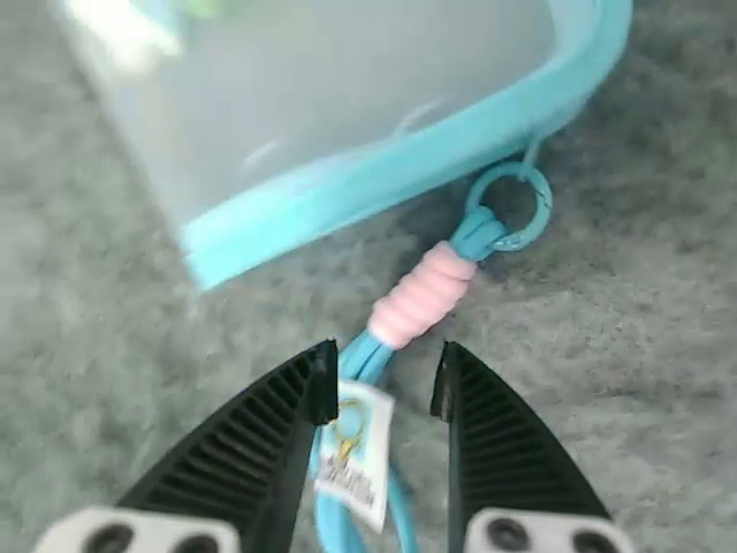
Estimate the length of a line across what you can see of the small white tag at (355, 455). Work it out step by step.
Real size ≈ 2.2 cm
Opposite edges: (319, 451), (387, 459)
Size in pixels = √((387 - 319)² + (459 - 451)²) = 68 px
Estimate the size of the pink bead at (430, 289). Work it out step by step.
Real size ≈ 3.5 cm
Opposite edges: (380, 339), (461, 259)
Size in pixels = √((461 - 380)² + (339 - 259)²) = 114 px
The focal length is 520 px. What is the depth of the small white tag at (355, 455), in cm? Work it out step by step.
Depth = focal length × real size / size in pixels = 520 × 2.2 / 68 = 16.8 cm
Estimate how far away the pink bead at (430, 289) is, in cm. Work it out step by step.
Depth = focal length × real size / size in pixels = 520 × 3.5 / 114 = 16.0 cm
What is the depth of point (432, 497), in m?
0.18
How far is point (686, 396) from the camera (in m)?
0.15
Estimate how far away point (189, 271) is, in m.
0.17
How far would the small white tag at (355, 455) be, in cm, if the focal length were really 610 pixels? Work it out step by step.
Depth = focal length × real size / size in pixels = 610 × 2.2 / 68 = 19.7 cm
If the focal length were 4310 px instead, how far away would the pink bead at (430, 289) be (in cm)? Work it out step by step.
Depth = focal length × real size / size in pixels = 4310 × 3.5 / 114 = 132.3 cm
